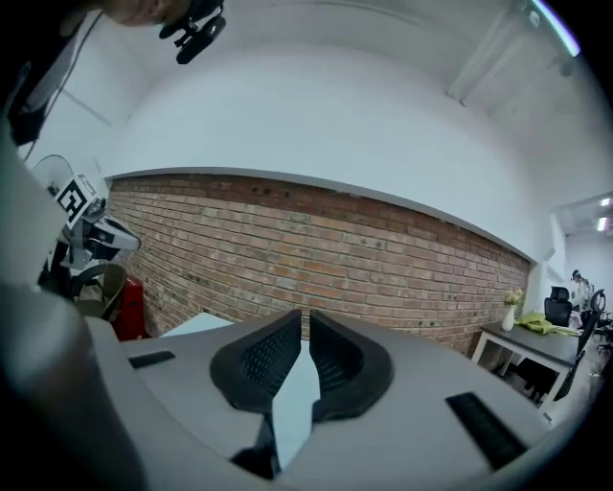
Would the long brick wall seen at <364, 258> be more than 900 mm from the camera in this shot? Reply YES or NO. NO.
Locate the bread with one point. Can't see any bread.
